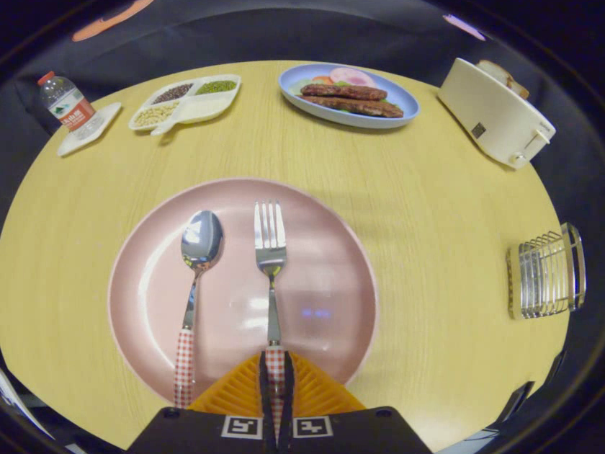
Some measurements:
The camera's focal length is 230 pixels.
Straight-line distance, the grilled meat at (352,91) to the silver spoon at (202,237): 267 millimeters.
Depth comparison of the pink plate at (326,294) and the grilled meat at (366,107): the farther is the grilled meat.
